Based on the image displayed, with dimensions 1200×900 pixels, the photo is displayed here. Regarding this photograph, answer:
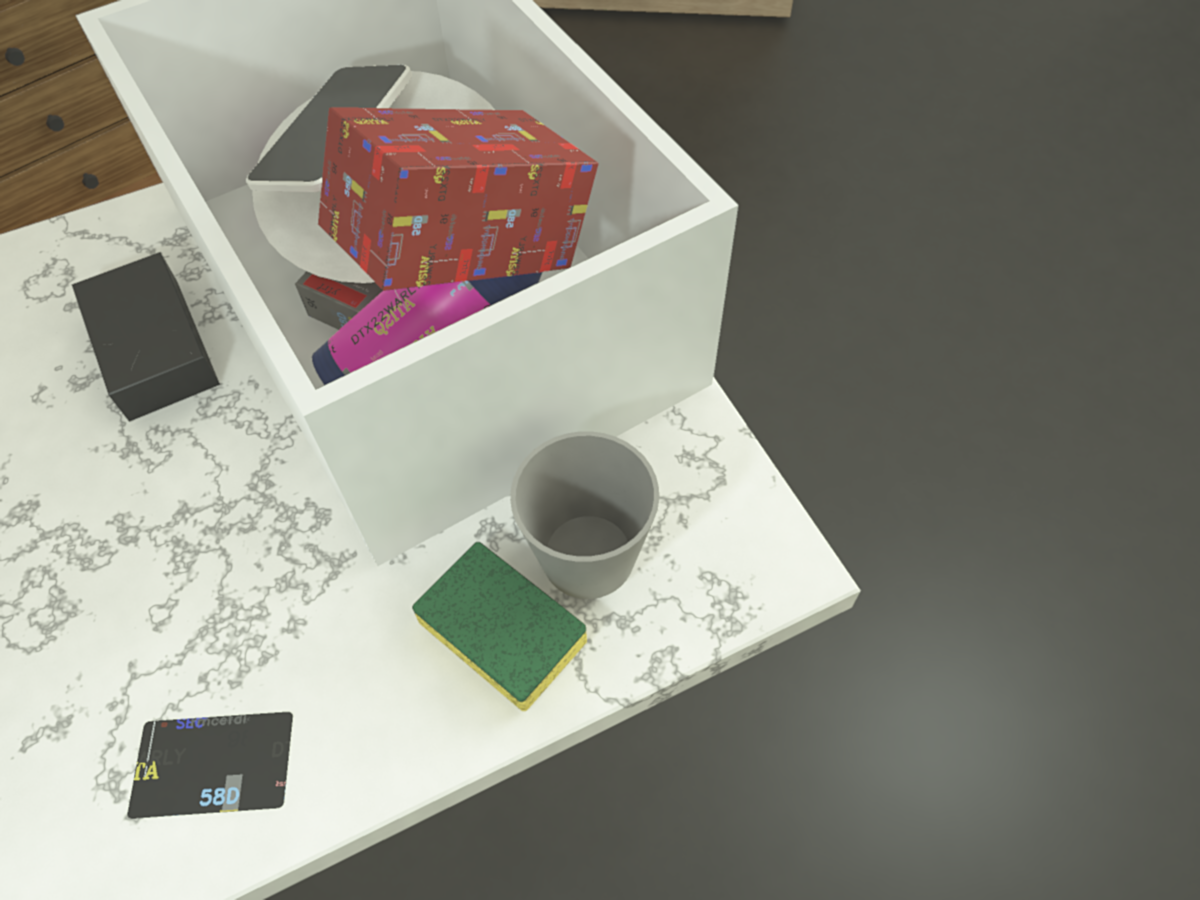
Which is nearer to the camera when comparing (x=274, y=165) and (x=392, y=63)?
(x=274, y=165)

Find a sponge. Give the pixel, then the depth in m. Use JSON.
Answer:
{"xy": [501, 625], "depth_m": 0.559}

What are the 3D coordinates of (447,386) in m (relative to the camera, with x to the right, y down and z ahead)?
(-0.081, -0.034, 0.509)

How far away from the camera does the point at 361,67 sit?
71.9 cm

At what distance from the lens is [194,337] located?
2.179ft

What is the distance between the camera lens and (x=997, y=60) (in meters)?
2.234

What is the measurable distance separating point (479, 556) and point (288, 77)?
0.418m

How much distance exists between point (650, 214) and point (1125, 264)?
164.6cm

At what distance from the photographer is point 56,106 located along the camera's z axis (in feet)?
5.463

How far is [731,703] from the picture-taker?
1443 millimetres

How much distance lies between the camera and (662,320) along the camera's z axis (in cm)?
57.9

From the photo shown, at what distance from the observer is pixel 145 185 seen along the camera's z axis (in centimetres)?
193.7

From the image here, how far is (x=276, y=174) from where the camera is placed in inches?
25.57

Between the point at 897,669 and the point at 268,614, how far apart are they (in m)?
1.121

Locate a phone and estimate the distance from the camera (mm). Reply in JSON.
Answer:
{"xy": [309, 127], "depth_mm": 680}

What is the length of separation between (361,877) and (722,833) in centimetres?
50.3

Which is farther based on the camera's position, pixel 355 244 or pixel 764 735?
pixel 764 735

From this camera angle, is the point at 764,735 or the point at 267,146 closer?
the point at 267,146

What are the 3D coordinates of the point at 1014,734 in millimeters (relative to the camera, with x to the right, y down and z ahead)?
(610, 418, 1413)
